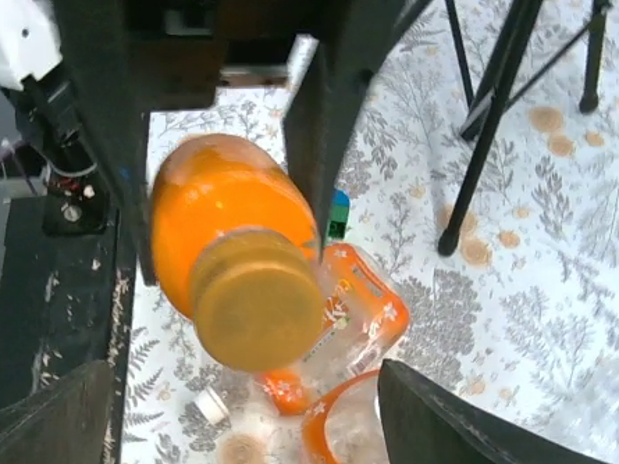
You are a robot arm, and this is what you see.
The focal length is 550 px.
A horizontal line sweeps up the photo from the bottom edge. Which of the white cap at (210, 403) or the orange bottle at (235, 243) does it touch first? The white cap.
Considering only the orange bottle at (235, 243) and the white cap at (210, 403), is the white cap at (210, 403) in the foreground or the background? The background.
Where would the white cap at (210, 403) land, top or bottom, once the image is given a quarter-turn clockwise? Top.
If the picture were flipped upside down, would the orange bottle at (235, 243) be below the white cap at (210, 403)? Yes.
